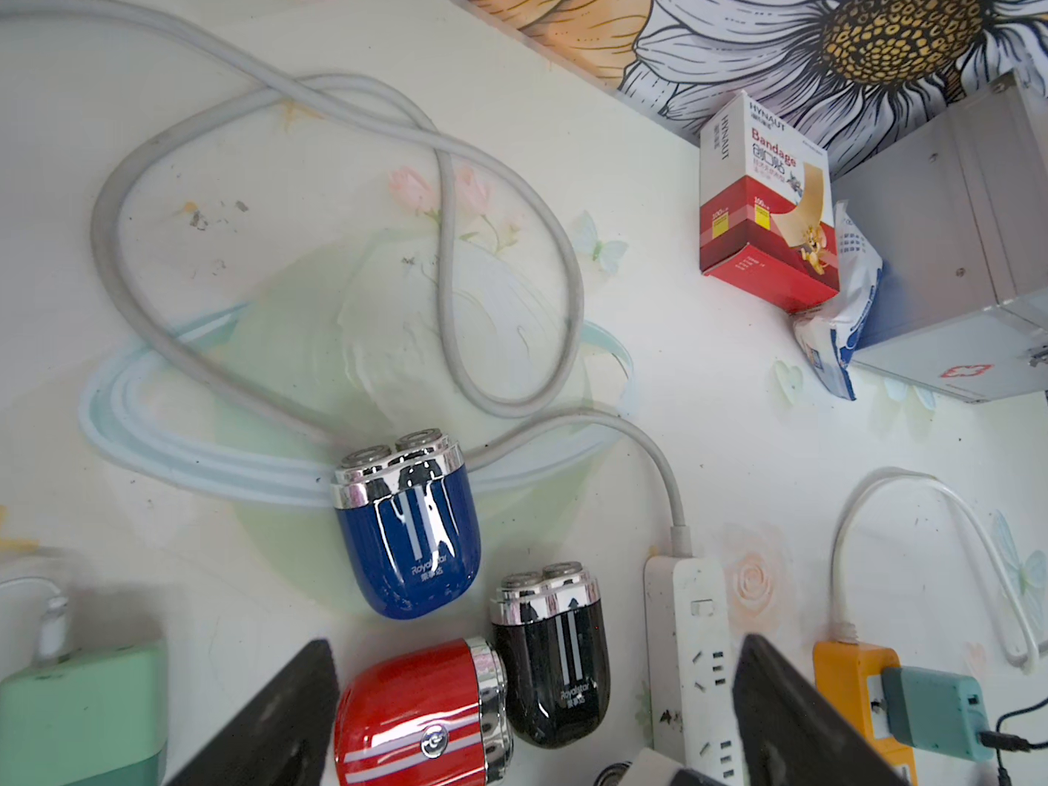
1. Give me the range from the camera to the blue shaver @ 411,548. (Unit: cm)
20 cm
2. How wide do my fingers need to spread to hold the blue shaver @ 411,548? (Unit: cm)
5 cm
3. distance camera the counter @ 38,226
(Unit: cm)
20 cm
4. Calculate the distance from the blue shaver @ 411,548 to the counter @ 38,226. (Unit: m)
0.19 m
